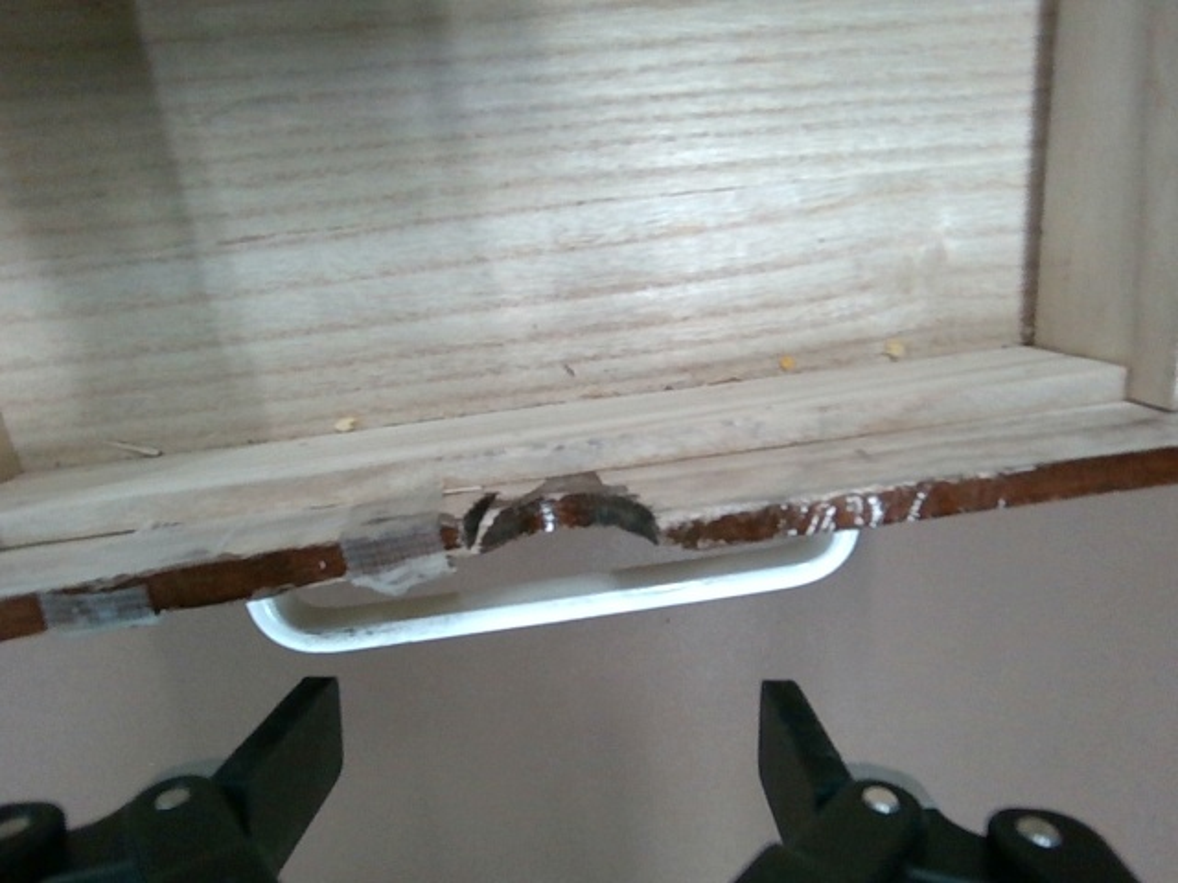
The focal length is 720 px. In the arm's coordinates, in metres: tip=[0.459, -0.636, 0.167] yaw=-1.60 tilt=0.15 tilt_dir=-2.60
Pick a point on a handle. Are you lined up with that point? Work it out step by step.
Handle: pixel (553, 598)
Spot straight below the gripper: (546, 606)
Offset right in the image ≈ 0.002 m
Offset up in the image ≈ 0.015 m
Image right, in the arm's axes = (cos(yaw), sin(yaw)) = (cos(-1.60), sin(-1.60)) = (-0.029, -1.000)
Image up, in the arm's axes = (-sin(yaw), cos(yaw)) = (1.000, -0.029)
Move = offset right × image right + offset up × image up = 0.002 × (-0.029, -1.000) + 0.015 × (1.000, -0.029) = (0.015, -0.002) m
Goal = tip + move = (0.459, -0.636) + (0.015, -0.002) = (0.474, -0.638) m
Length of the move = √(0.015² + (-0.002)²) = 0.015 m
Lined up (within 0.02 m)? 0.015 < 0.02, so yes
